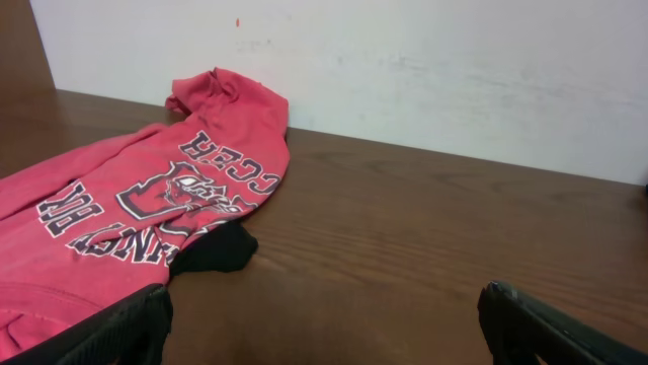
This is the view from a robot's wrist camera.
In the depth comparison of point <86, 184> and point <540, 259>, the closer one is point <86, 184>.
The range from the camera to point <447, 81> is 55.7 centimetres.
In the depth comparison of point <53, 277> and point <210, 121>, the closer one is point <53, 277>.
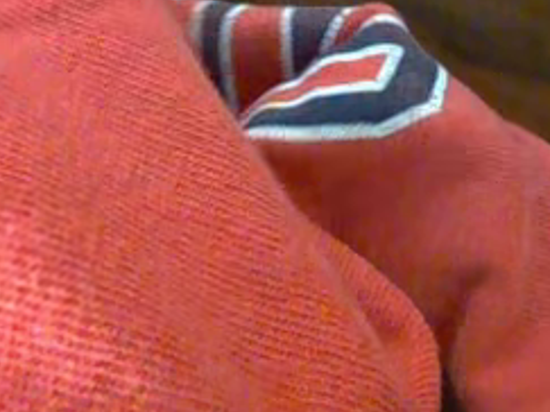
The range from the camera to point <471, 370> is 9.8 centimetres.
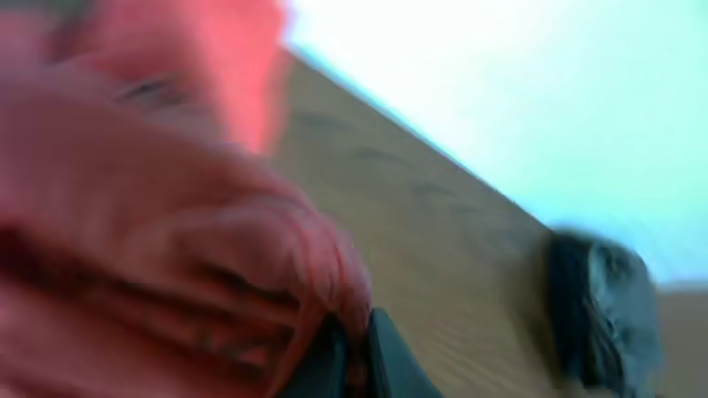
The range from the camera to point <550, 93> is 47.6 centimetres.
